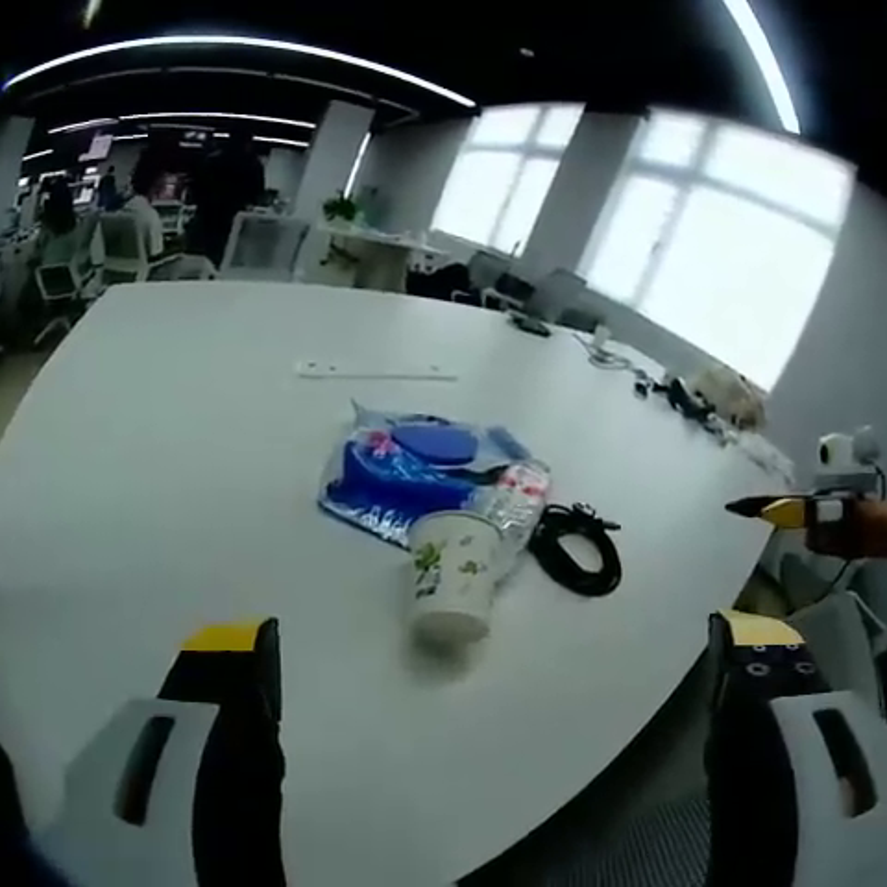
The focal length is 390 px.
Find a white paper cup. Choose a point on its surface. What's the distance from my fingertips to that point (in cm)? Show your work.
Where the fingertips would meet: at (475, 606), depth ~ 12.4 cm
White paper cup: at (453, 544), depth ~ 26.8 cm
Forward = object depth - fingertip depth = 26.8 - 12.4 = 14.4 cm
Right of the fingertips ~ -1.8 cm
Down from the fingertips ~ 1.1 cm
Straight-line distance = sqrt(forward**2 + right**2 + down**2) = sqrt(14.4**2 + (-1.8)**2 + 1.1**2) = 14.6 cm
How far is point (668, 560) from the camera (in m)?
0.44
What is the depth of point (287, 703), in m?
0.18
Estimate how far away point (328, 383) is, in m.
0.52
